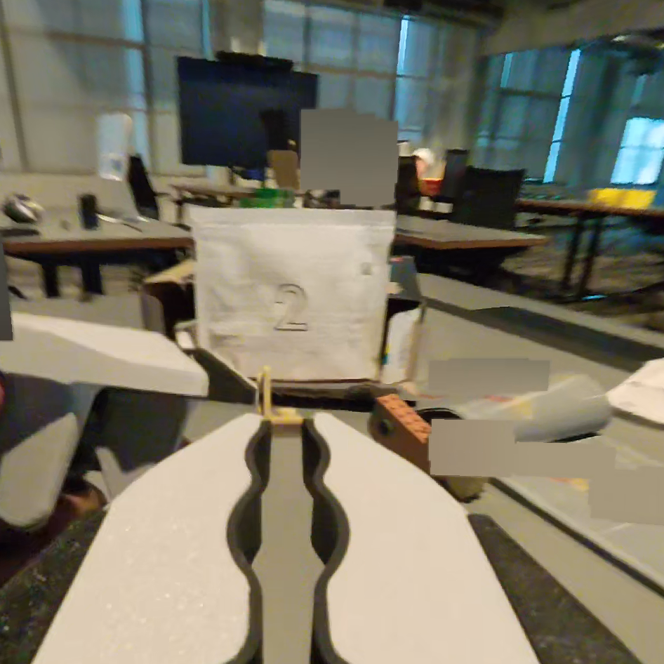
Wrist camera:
From the camera, how far is the brown lego build at 402,433?
[A] 0.21 meters
[B] 0.37 meters
B
distance the white numbered bag at 289,290 and the brown lego build at 402,433
[A] 0.19 meters
[B] 0.36 meters
A
Estimate the camera's range to the white numbered bag at 289,290.
[A] 0.51 meters
[B] 0.24 meters
A
Determine the distance from the spot at pixel 613,559 to the spot at pixel 281,145.
[A] 9.59 meters
[B] 15.15 meters
[C] 3.84 meters
[D] 6.07 meters
C
Is it the case that the spot at pixel 46,386 is closer to the camera than the spot at pixel 245,193?
[A] Yes
[B] No
A
